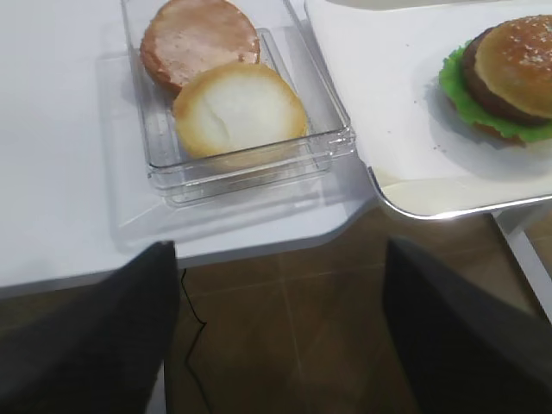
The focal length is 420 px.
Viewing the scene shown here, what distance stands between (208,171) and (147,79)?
0.448 feet

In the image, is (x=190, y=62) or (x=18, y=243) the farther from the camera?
(x=190, y=62)

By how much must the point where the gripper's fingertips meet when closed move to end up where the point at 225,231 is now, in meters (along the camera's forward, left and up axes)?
(0.171, 0.037, -0.003)

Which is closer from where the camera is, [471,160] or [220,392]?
[471,160]

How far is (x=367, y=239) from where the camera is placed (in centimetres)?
119.7

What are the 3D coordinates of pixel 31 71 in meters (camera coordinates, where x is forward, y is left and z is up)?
(0.377, 0.217, 0.103)

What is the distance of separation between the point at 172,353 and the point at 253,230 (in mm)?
863

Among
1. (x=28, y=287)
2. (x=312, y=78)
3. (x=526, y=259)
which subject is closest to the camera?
(x=28, y=287)

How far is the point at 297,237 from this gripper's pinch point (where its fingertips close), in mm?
170

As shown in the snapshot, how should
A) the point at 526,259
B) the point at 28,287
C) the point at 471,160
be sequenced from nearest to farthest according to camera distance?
the point at 28,287 → the point at 471,160 → the point at 526,259

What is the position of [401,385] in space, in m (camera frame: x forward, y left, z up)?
(0.995, -0.290, -0.464)

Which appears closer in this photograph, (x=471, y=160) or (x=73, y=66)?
(x=471, y=160)

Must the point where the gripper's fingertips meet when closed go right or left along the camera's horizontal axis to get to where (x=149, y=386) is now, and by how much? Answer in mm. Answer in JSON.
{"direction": "left", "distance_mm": 31}

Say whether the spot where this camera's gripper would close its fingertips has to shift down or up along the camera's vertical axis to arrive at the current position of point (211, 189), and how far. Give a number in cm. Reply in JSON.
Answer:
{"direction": "up", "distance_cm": 2.6}

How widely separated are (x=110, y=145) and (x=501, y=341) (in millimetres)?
318

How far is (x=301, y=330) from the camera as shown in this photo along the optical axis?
1060 mm

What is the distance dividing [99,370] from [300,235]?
0.224 m

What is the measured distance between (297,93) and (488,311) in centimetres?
30.7

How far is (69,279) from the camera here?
0.276 metres

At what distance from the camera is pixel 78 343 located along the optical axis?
0.220 ft

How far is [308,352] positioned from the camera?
1.033 metres

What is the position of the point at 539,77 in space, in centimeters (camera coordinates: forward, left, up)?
(29.0, -17.8, 7.5)

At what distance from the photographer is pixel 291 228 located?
0.295 m

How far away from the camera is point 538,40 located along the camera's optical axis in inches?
11.75

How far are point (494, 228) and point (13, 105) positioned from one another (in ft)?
3.983

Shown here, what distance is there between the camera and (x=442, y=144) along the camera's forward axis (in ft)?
1.103

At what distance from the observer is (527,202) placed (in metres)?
0.299
